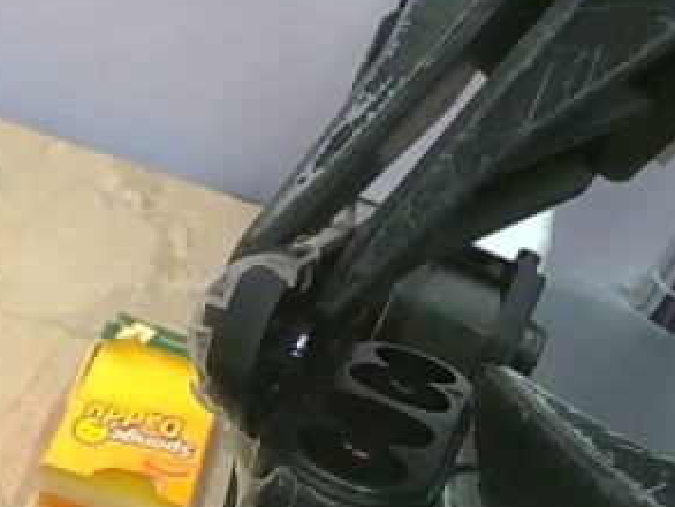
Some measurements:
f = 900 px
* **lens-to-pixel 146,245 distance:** 64 cm
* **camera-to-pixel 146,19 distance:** 71 cm
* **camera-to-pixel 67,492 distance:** 40 cm
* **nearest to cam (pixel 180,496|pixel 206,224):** pixel 180,496
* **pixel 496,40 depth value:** 14 cm
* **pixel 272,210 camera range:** 14 cm
